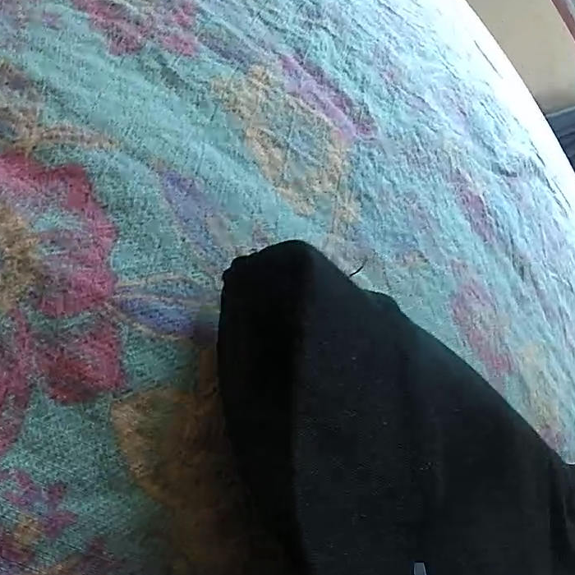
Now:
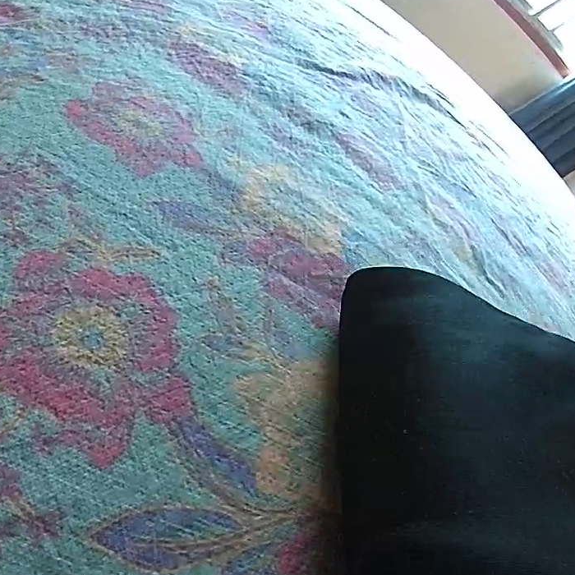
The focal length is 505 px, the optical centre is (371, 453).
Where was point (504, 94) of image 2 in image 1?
[543, 97]
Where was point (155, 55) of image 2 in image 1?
[445, 191]
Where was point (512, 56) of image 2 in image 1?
[559, 63]
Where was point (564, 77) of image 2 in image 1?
out of view
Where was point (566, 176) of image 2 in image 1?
out of view
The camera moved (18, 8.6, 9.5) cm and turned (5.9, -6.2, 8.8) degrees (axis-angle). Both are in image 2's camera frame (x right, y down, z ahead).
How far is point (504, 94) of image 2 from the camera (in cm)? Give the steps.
Same point in image 1: (543, 97)
Lens distortion: too large to triangulate
Depth by eye: about 234.9 cm
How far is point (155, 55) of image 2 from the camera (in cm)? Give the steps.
Same point in image 1: (445, 191)
Lens distortion: too large to triangulate
Depth by eye: about 20.3 cm
